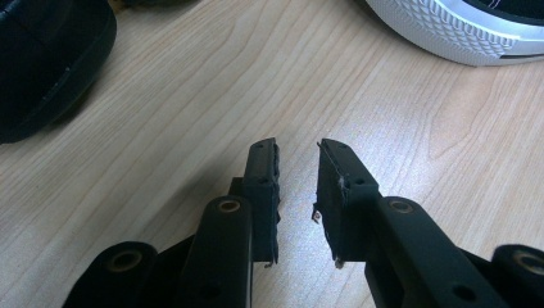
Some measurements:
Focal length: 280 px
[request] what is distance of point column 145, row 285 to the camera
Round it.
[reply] Roughly 5 centimeters from the viewpoint.
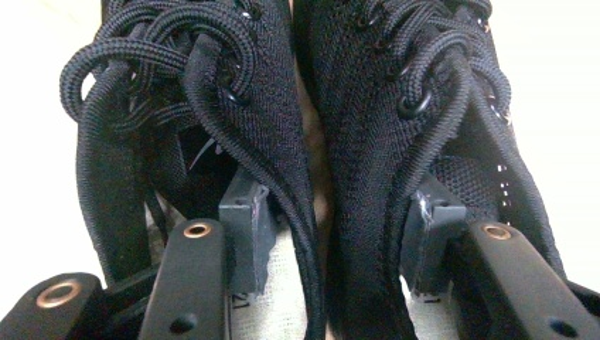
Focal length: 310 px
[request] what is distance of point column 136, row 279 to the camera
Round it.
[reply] Roughly 7 centimeters from the viewpoint.
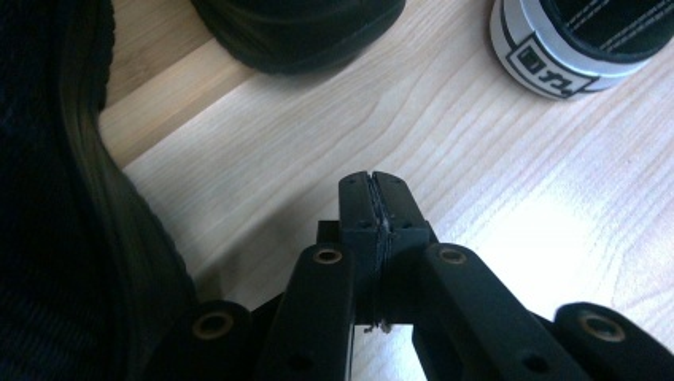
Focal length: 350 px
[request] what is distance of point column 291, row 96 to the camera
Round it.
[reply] Roughly 16 centimeters from the viewpoint.
